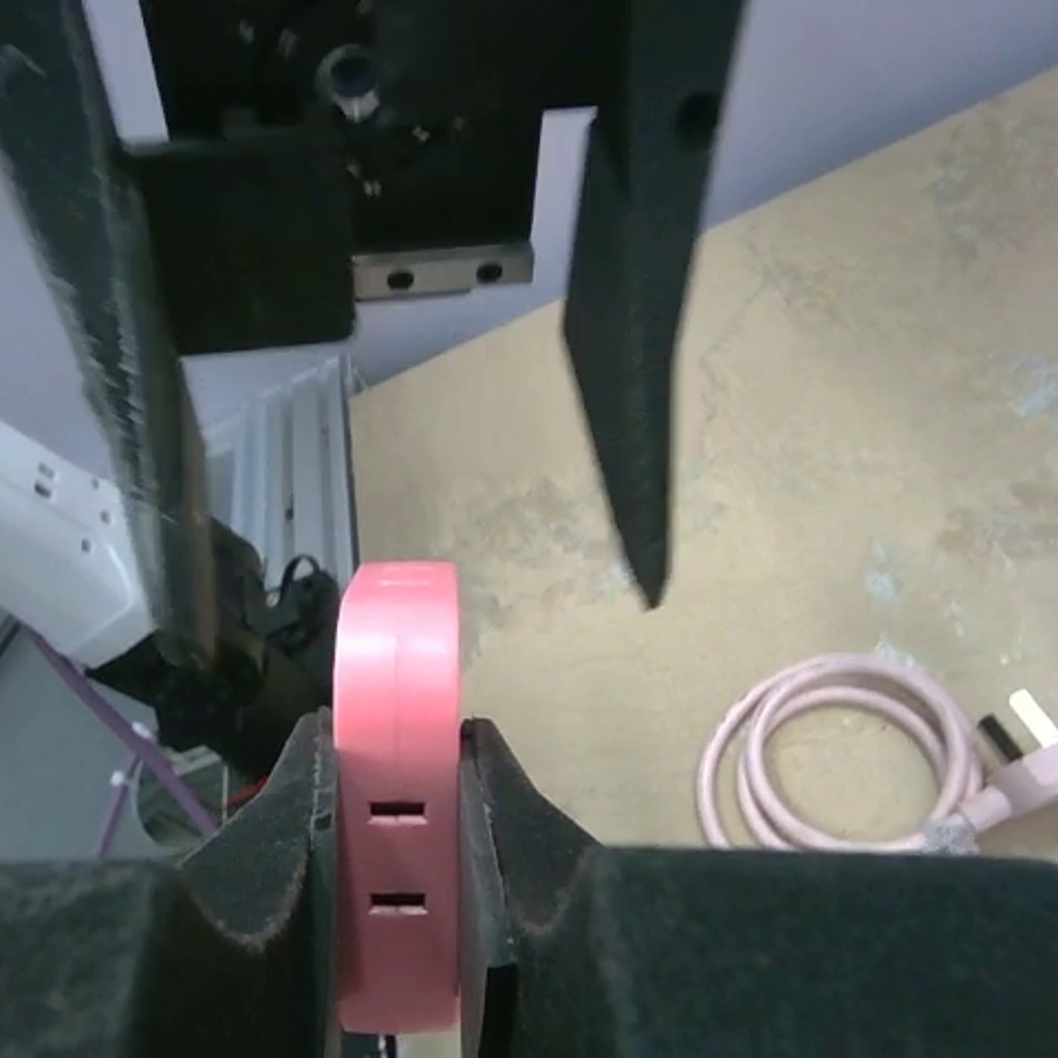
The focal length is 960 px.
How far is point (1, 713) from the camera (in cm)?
65.4
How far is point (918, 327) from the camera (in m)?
0.489
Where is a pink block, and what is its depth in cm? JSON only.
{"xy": [395, 644], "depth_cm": 12.0}
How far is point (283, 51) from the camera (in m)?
0.166
